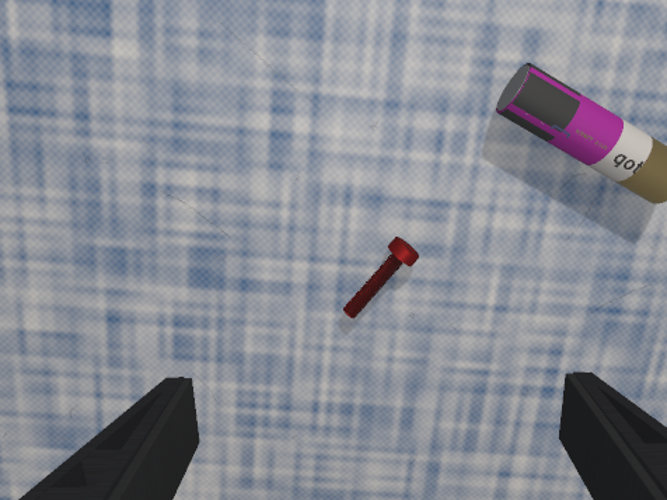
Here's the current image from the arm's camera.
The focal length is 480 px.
To center the bolt located at (381,275) on the tool axis, the gripper moves 3 mm right and 6 mm up.
Centering the claw on the battery located at (593,135) means moving it 70 mm right and 57 mm up.
I need to move sideways to line up with the spot at pixel (167,0), and the move is 68 mm left.
Along where the gripper points, the separation between its tips and the spot at pixel (303,17) is 76 mm.
Relative to the jaws, the side-to-side position of the spot at pixel (303,17) is 24 mm left.
The bolt located at (381,275) lies ahead of the gripper tips, along the gripper axis, by 68 mm.
